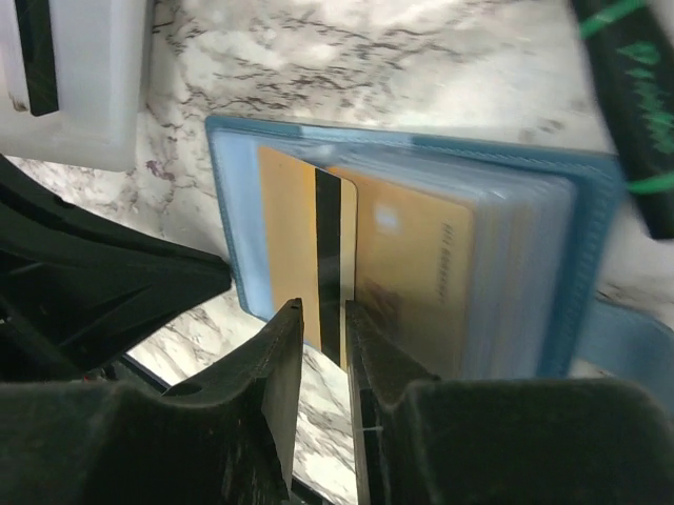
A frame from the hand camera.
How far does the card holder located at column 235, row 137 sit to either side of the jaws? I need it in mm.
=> Left: 38mm.
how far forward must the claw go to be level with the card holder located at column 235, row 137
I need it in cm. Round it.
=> About 7cm.
